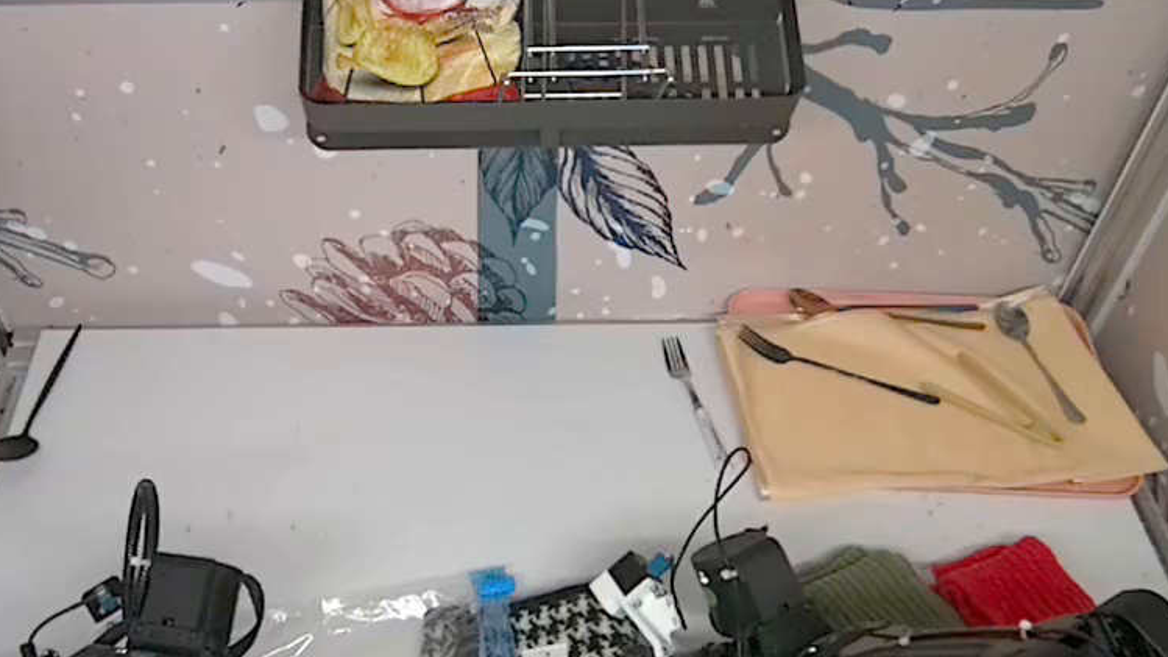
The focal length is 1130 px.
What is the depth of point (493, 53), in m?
0.905
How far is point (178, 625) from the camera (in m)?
0.741
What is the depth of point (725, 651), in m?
0.830
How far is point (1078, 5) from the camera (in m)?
1.029
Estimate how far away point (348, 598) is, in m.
1.001
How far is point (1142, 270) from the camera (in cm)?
118.0
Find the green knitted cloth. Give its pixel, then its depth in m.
(872, 596), 0.967 m
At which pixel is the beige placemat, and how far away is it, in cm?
(1012, 394), 116.7 cm
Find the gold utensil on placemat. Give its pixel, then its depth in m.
(1023, 422), 1.143 m
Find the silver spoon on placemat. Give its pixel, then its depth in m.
(1011, 317), 1.228 m
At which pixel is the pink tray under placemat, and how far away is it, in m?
(766, 305), 1.241 m
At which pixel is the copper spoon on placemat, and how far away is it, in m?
(811, 305), 1.240 m
